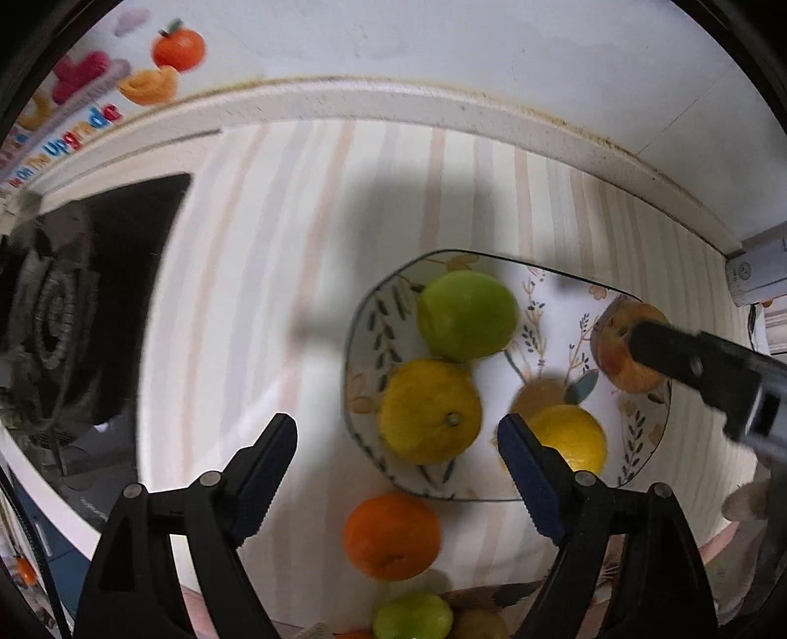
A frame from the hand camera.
Operator: Assuming the axes x right, y up, z backward, what is the location of the lemon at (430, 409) in cm relative to the camera?
Robot: 1.6, -3.5, -13.8
